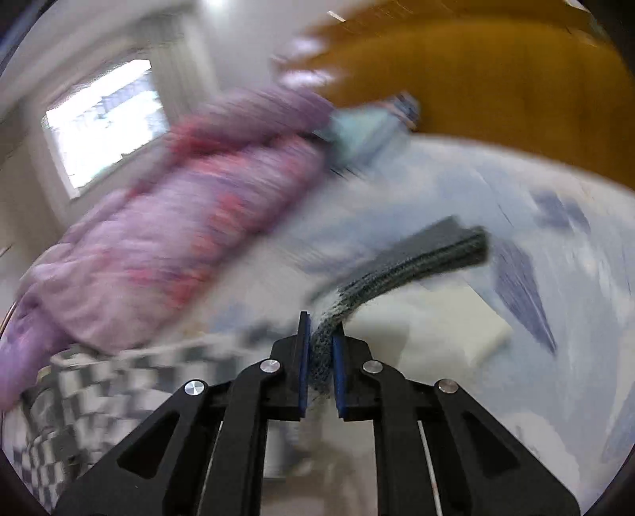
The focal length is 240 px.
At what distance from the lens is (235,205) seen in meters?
0.436

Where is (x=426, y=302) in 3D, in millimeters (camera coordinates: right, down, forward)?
(133, 54, 275)

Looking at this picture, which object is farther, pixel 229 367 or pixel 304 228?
pixel 304 228

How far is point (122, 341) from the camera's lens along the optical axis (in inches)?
12.80

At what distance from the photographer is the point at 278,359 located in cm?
8.8

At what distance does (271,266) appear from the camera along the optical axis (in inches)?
17.18

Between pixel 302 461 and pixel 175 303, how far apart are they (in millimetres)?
329

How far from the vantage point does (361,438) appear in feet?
0.572

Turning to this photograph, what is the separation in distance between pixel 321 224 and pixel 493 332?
379 mm

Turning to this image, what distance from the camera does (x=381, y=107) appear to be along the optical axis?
29.63 inches

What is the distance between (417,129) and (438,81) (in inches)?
7.99

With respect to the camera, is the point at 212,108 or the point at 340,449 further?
the point at 212,108

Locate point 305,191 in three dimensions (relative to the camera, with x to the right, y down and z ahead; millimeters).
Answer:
(-31, -165, 589)

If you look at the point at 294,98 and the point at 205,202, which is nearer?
the point at 205,202

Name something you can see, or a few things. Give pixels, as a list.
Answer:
- light blue sheet (556, 278)

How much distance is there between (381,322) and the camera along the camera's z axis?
272mm

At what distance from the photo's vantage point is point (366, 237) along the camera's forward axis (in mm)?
431

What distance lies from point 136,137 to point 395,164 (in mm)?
2894
